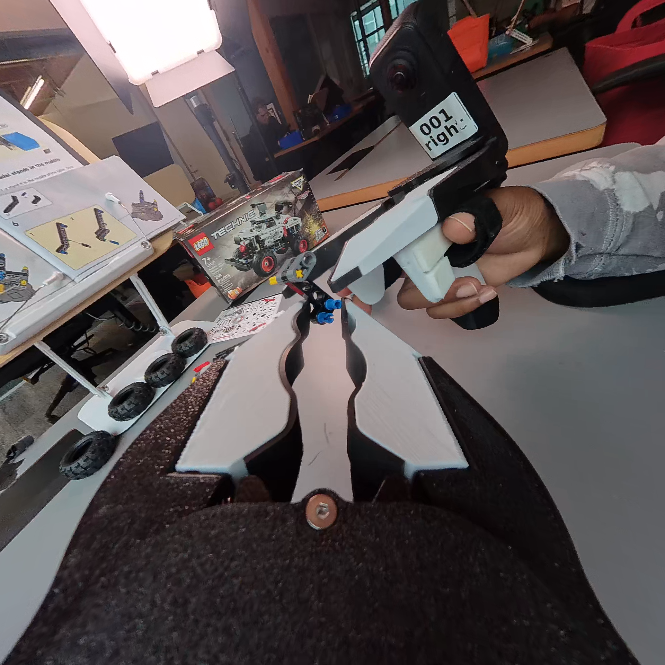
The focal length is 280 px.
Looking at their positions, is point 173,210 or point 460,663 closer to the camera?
point 460,663

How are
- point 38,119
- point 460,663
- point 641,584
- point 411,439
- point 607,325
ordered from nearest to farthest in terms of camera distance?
point 460,663 < point 411,439 < point 641,584 < point 607,325 < point 38,119

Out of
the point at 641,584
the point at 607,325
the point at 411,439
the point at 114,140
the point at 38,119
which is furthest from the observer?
the point at 114,140

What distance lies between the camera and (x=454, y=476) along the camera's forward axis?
0.203 feet

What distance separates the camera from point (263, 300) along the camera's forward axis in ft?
1.68

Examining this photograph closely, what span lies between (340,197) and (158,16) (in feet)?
1.49

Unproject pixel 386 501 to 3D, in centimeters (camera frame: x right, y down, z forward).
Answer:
(1.1, 3.4, 5.7)

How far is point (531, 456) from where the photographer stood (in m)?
0.19

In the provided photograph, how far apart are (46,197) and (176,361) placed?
26.0cm

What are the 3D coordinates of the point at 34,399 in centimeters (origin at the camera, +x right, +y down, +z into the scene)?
(-251.0, 56.7, 234.7)

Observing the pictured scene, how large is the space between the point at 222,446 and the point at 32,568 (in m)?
0.38

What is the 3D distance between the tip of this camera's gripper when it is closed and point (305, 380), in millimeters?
182

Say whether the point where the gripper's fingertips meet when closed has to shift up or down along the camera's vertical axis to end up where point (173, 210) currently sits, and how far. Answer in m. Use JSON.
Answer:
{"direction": "up", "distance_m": 0.186}

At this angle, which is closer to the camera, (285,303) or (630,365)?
(630,365)

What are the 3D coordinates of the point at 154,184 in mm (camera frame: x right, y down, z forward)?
(-1080, -897, 1694)

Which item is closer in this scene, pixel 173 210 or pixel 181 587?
pixel 181 587

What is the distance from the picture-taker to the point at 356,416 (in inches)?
2.98

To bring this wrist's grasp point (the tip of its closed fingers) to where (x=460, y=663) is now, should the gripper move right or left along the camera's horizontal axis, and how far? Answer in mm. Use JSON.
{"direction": "right", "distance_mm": 17}

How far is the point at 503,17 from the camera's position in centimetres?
328.8

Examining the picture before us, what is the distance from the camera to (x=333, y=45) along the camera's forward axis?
13.152 ft

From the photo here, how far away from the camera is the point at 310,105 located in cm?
280.5

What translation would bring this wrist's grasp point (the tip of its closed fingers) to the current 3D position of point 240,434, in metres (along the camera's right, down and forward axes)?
(-0.023, 0.040, -0.082)

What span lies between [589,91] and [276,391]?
915mm

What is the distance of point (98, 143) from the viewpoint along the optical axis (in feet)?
10.89

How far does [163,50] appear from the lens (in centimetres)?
53.7

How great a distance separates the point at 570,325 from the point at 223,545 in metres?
0.31

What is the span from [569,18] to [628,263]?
371.8cm
